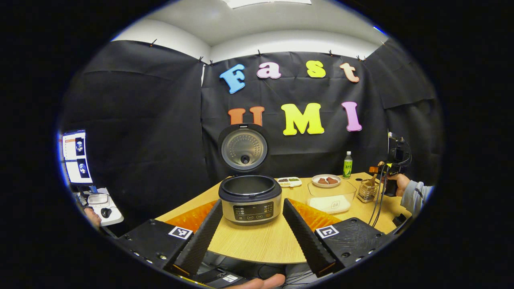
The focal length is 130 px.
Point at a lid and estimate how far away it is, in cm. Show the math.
Location: (243, 147)
Endpoints: (220, 152), (266, 143)
Size in the image = √((266 − 220)² + (152 − 143)²) = 47 px
Actual size ≈ 18.9 cm
Distance from the camera = focal length × actual size ÷ size in the image = 130 × 18.9 ÷ 47 = 52.3 cm
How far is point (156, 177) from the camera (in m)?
0.70
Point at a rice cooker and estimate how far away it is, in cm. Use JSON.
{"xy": [249, 200], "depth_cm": 34.2}
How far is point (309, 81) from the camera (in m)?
0.92
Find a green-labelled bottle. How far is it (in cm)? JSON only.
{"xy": [347, 167], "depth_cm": 69.1}
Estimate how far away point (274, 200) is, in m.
0.36
